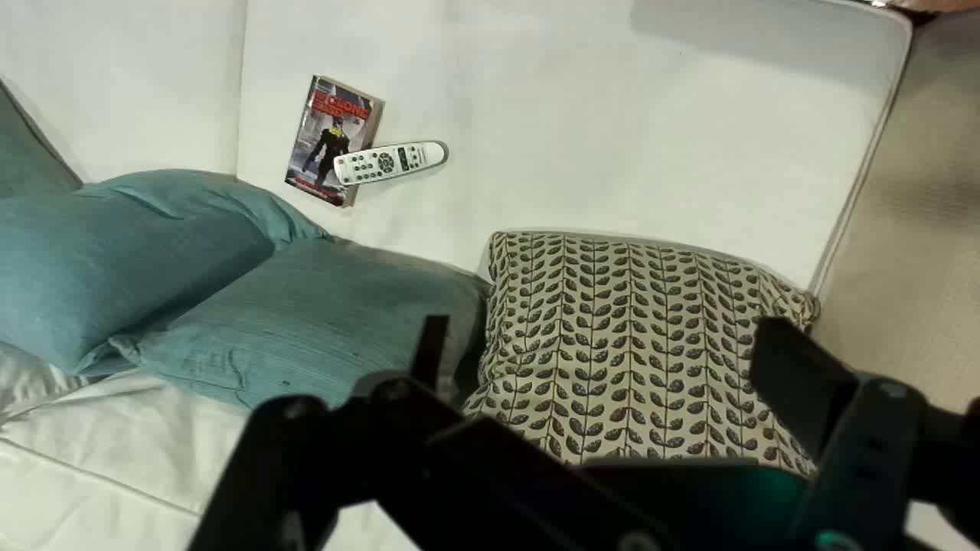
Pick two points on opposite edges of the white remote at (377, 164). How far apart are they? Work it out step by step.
Actual span ≈ 17.3 cm
Endpoints: (334, 172), (447, 153)
Span in pixels = √((447 - 334)² + (172 - 153)²) = 115 px
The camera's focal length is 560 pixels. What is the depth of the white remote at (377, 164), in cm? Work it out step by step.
Depth = focal length · actual span / span in pixels = 560 · 17.3 / 115 = 84.2 cm
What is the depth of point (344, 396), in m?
0.611
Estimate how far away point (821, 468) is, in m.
0.086
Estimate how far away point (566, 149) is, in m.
0.796
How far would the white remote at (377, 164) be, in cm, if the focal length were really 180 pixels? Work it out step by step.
Depth = focal length · actual span / span in pixels = 180 · 17.3 / 115 = 27.1 cm
